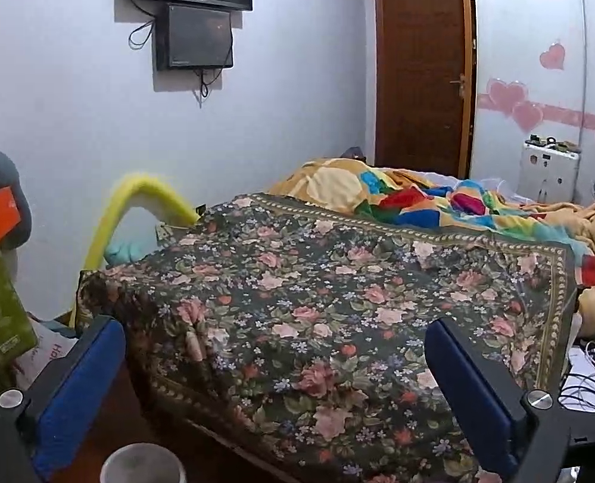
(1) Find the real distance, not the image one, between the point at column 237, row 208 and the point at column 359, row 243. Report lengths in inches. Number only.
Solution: 14.4
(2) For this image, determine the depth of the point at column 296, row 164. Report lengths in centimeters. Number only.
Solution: 235.3
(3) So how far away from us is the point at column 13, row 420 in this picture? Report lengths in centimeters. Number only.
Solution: 6.6
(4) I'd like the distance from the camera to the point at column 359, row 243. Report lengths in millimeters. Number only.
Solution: 894
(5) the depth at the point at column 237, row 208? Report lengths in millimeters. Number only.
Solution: 1036
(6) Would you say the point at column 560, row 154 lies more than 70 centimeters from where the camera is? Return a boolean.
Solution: true
